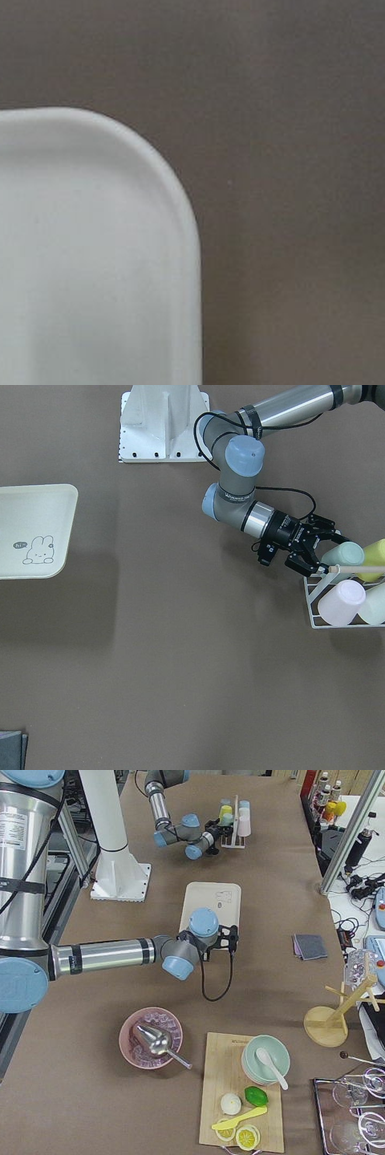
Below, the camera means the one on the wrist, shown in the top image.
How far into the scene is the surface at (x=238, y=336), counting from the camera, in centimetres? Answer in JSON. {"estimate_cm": 27.3}
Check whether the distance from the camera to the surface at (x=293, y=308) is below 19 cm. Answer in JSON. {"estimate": false}
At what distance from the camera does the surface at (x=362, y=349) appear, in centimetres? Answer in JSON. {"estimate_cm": 26.7}
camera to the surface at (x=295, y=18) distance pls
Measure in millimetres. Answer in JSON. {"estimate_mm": 277}
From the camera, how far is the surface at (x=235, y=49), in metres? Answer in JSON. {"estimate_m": 0.282}
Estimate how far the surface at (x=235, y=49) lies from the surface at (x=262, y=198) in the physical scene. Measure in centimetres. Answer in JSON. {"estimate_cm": 6.5}
